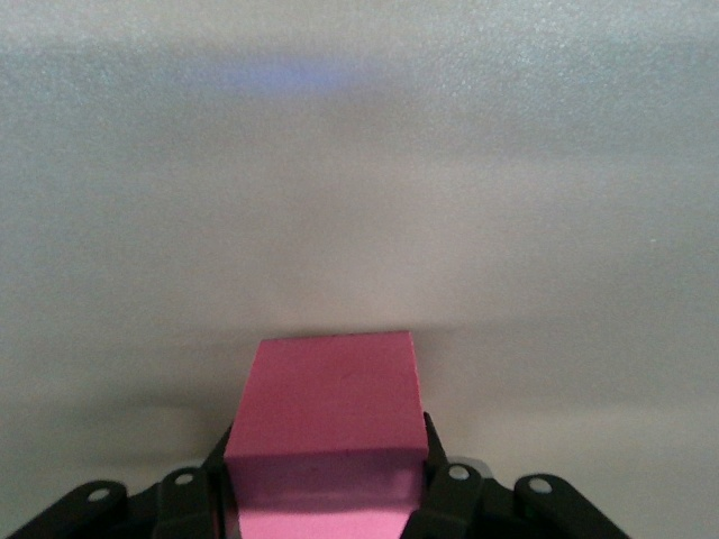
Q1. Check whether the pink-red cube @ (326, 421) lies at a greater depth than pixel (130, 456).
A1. No.

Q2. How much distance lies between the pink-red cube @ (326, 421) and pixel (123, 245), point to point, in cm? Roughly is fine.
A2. Approximately 9 cm.

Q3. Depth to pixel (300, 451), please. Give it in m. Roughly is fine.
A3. Approximately 0.12 m.

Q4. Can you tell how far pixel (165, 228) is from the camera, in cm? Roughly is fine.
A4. Approximately 15 cm.

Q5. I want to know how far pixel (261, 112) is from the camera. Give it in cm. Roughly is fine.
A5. Approximately 13 cm.

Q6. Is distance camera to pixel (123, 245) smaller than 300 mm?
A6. Yes.

